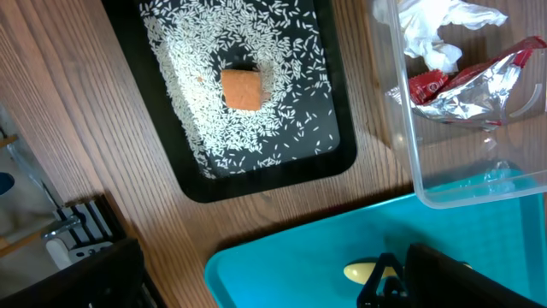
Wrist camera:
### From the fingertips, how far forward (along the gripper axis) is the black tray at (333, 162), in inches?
7.7 in

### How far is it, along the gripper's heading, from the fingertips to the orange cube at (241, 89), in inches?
7.8 in

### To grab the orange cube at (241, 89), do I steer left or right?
left

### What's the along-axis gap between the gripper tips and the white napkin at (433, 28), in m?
0.176 m

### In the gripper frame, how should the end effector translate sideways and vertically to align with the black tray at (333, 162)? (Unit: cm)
right by 6.4 cm; down by 6.8 cm

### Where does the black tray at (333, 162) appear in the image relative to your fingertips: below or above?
above

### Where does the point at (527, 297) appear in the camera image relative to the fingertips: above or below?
below

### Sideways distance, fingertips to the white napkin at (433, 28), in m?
right by 0.130 m

